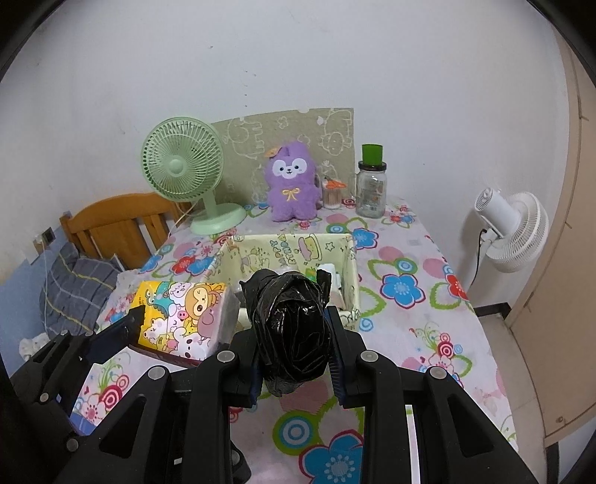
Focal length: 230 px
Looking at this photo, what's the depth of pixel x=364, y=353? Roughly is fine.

Approx. 0.08 m.

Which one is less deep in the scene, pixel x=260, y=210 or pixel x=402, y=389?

Pixel x=402, y=389.

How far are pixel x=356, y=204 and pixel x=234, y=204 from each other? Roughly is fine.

Approx. 0.37 m.

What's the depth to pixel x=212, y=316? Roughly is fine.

Approx. 0.12 m.

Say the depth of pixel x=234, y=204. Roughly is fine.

Approx. 0.69 m.

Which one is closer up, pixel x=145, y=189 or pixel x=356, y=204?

Pixel x=356, y=204.

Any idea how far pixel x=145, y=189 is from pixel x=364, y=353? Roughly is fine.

Approx. 0.91 m.

